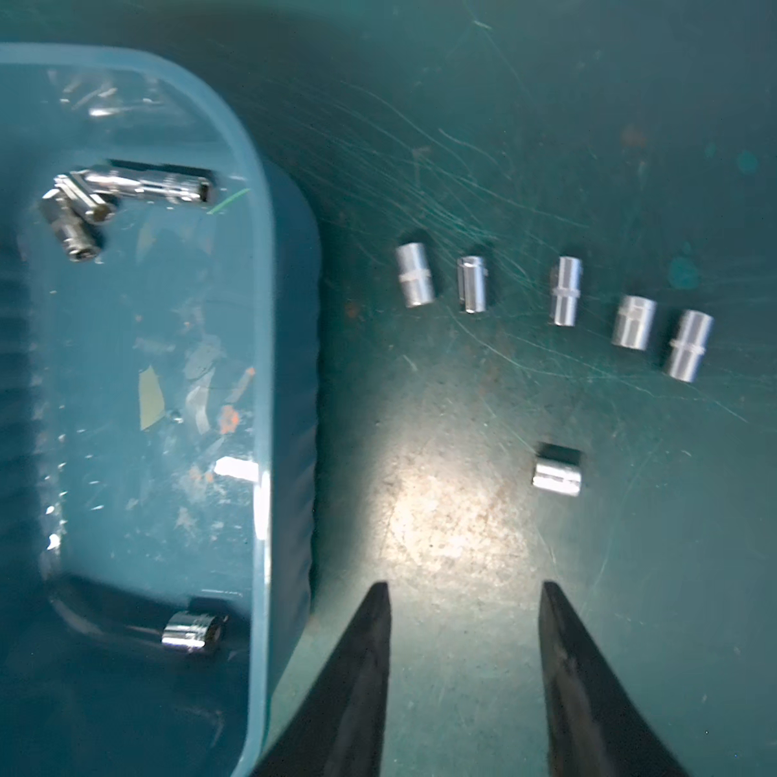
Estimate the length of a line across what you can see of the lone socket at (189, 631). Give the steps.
Actual span ≈ 2.7 cm
Edges: (163, 630), (220, 634)
Span in the image = √((220 − 163)² + (634 − 630)²) = 57 px
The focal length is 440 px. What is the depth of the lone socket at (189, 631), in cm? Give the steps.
Depth = focal length × actual span / span in the image = 440 × 2.7 / 57 = 20.8 cm
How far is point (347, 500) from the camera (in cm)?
20.3
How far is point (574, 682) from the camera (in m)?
0.071
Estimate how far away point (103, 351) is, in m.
0.206
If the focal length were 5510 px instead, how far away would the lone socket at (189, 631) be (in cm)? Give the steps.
Depth = focal length × actual span / span in the image = 5510 × 2.7 / 57 = 261.0 cm
